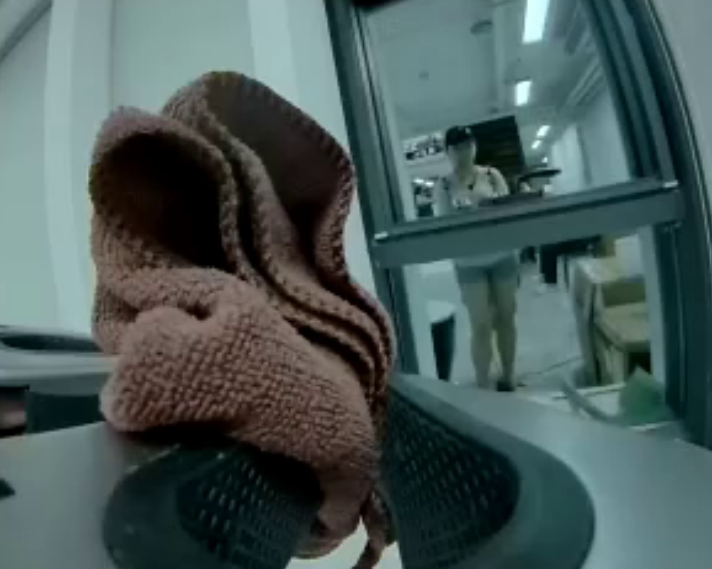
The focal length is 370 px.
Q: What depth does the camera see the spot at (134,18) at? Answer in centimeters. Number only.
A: 101.7
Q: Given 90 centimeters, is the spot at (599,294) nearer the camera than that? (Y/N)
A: N
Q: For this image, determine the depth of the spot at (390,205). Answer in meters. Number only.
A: 0.940
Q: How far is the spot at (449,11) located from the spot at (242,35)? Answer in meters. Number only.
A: 2.506
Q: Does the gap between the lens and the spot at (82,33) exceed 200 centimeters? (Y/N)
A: N
